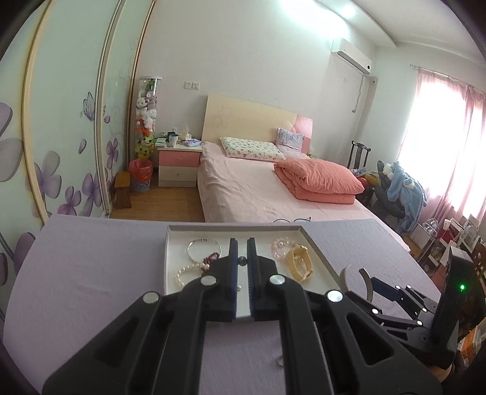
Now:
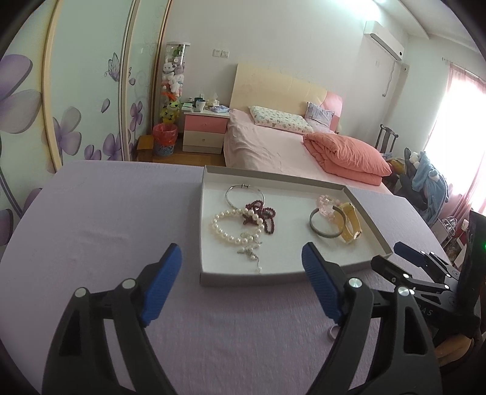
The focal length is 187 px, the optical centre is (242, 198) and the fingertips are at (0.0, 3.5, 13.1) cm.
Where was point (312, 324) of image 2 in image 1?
[262, 355]
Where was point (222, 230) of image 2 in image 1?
[183, 283]
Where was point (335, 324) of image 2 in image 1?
[283, 354]
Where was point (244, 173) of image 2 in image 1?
[202, 228]
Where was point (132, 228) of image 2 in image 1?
[114, 282]
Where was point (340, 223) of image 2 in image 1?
[291, 265]
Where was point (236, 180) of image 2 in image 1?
[196, 235]
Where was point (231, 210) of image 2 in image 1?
[191, 265]
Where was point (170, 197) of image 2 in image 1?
[140, 254]
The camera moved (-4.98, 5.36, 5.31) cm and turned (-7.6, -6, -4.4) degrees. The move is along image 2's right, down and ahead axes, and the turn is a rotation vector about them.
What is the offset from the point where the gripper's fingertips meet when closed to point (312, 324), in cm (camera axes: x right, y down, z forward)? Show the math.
Same point in image 1: (262, 355)
Lens distortion: too large to triangulate
Depth by eye ≈ 17.5 cm
Right of the camera ≈ 8.5 cm
Down from the camera ≈ 15.2 cm
Offset = (right, down, depth) - fingertips = (8.5, 15.2, 17.5) - (0.0, 3.5, 13.1) = (8.5, 11.7, 4.4) cm
Between the fingers? no
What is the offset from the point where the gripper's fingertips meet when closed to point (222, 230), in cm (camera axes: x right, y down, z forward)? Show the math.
Same point in image 1: (183, 283)
Lens distortion: too large to triangulate
Depth by eye ≈ 25.4 cm
Right of the camera = (x - centre x) · depth / focal length = (222 - 242) · 25.4 / 187 = -2.7 cm
Down from the camera = (y - centre y) · depth / focal length = (230 - 198) · 25.4 / 187 = 4.3 cm
Offset = (right, down, depth) - fingertips = (-2.7, 4.3, 25.4) - (0.0, 3.5, 13.1) = (-2.7, 0.8, 12.3) cm
Between the fingers? no
